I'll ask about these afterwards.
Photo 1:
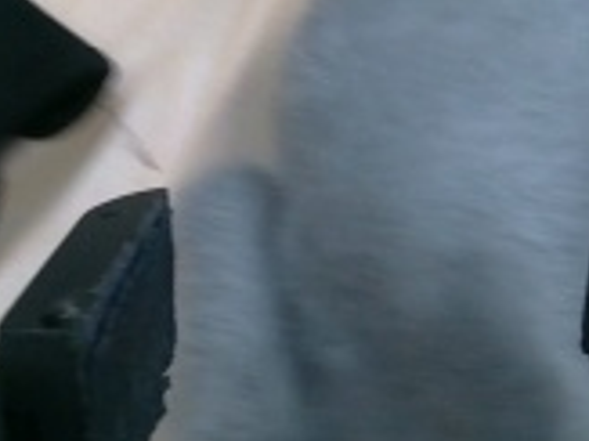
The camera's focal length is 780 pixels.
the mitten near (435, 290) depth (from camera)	165 mm
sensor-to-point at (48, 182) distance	206 mm
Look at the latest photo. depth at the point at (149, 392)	91 mm
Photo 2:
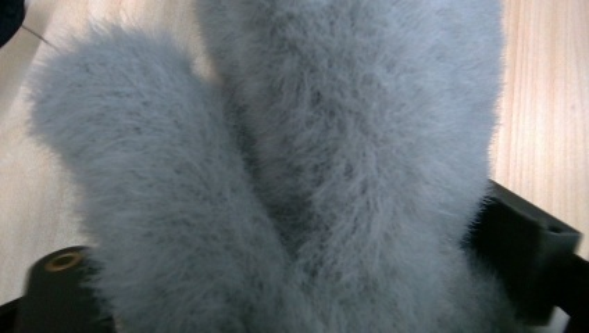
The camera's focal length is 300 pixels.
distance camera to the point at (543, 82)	145 mm
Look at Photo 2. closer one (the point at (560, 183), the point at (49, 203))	The point at (49, 203)
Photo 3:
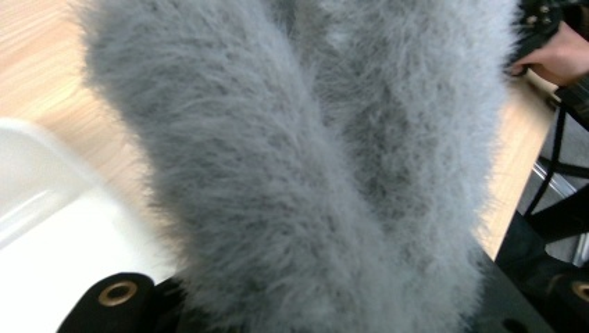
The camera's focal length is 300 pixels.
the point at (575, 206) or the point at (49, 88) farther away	The point at (575, 206)
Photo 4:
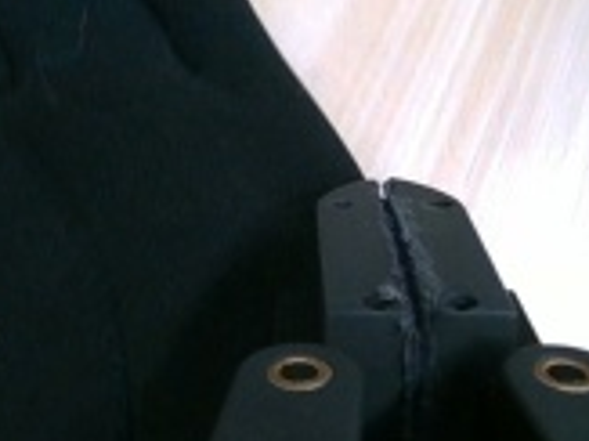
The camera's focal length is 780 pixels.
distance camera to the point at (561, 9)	177 mm
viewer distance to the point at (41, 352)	97 mm
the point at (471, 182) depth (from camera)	154 mm
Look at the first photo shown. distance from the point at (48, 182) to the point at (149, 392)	128 mm
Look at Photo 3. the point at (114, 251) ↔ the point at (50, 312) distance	55 mm
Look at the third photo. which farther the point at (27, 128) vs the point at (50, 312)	The point at (27, 128)
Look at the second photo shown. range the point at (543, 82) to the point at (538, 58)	12 mm
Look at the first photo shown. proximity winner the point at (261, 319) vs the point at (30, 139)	The point at (261, 319)
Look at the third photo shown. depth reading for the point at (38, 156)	248 mm
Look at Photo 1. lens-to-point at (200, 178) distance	206 mm
